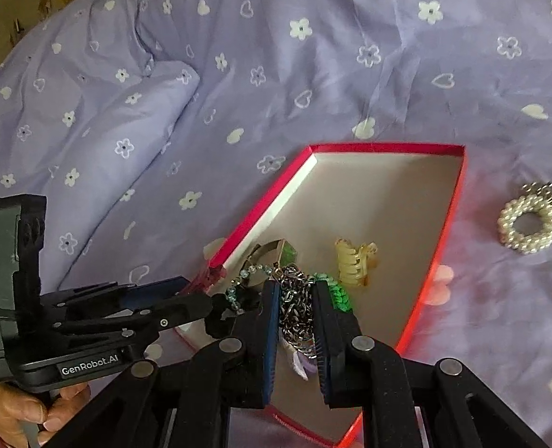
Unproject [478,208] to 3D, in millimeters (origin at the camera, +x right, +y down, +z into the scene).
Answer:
(181, -12, 216)

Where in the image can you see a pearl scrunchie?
(532, 225)

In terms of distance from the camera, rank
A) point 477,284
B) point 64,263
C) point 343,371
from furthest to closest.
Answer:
point 64,263
point 477,284
point 343,371

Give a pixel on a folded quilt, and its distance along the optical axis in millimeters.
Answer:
(74, 116), 608 millimeters

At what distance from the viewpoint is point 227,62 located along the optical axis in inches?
23.23

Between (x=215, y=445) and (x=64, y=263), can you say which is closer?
(x=215, y=445)

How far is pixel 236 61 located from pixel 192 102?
177mm

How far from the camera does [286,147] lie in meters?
0.43

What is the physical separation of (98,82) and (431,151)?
2.843ft

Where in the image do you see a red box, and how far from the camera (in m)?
(381, 147), 0.312 m

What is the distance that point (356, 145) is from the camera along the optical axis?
0.33m

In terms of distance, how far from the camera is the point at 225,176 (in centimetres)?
44.8

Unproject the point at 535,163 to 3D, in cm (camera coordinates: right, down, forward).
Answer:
(25.6, -5.8, 19.8)

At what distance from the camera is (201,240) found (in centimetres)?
37.1

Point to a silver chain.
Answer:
(296,315)

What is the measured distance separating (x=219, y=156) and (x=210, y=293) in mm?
276

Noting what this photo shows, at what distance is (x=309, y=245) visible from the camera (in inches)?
11.49

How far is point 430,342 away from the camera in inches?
6.57

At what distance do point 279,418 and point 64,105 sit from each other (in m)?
0.84

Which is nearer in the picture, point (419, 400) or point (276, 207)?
point (419, 400)

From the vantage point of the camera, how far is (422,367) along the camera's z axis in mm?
67
